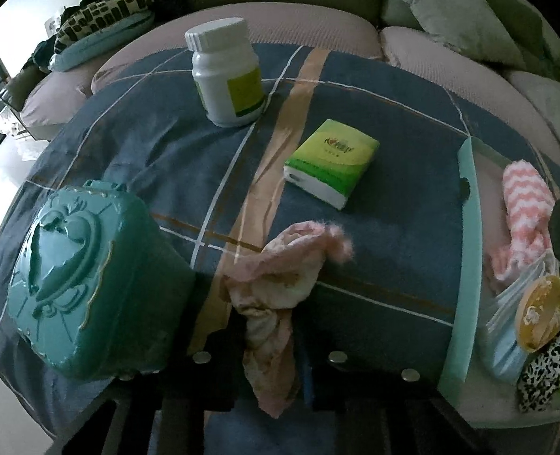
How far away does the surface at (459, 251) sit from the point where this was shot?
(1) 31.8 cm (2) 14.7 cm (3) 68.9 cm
(2)
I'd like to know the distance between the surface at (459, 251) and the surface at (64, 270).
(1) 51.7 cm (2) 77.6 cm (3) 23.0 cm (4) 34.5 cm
(3)
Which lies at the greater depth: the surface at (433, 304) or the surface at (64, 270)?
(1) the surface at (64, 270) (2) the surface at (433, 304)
(2)
